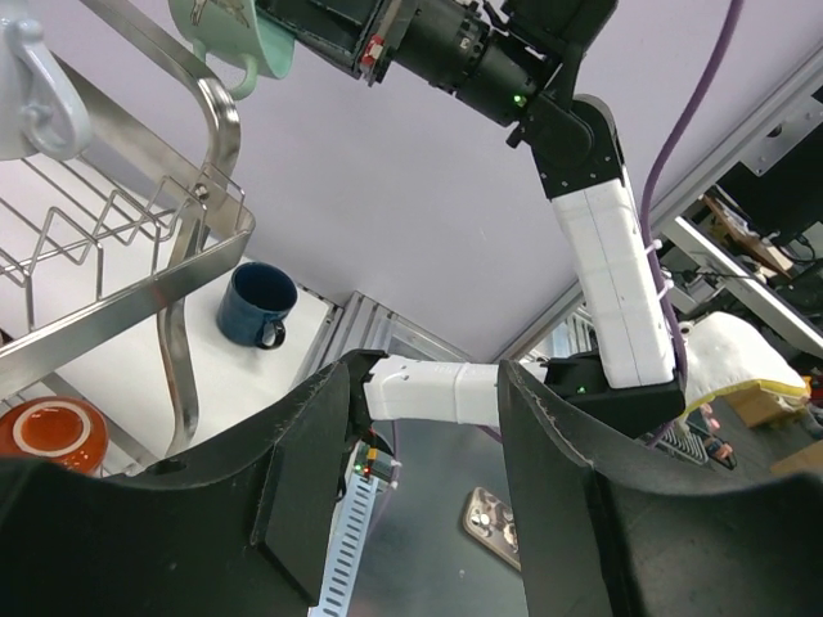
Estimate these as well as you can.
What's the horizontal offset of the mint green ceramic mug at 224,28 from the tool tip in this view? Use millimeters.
left by 119
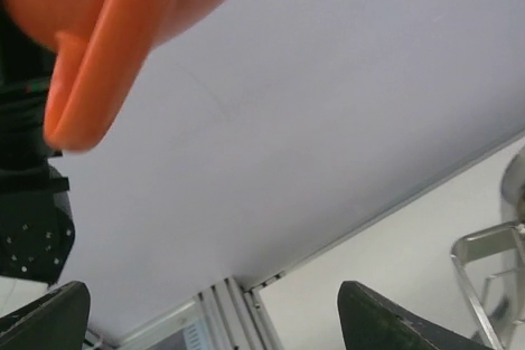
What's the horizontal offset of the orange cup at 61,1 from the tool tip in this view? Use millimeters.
left by 41
